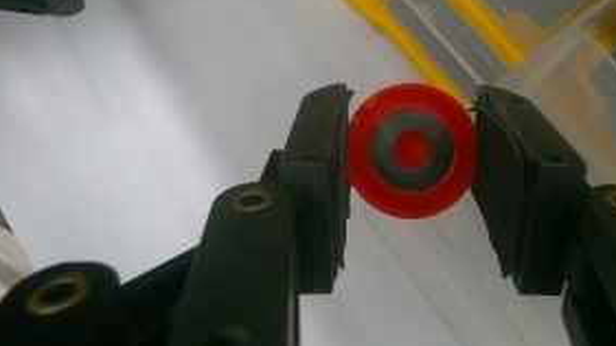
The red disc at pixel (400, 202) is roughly 0.9in across.
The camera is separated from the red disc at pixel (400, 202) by 3.4in.
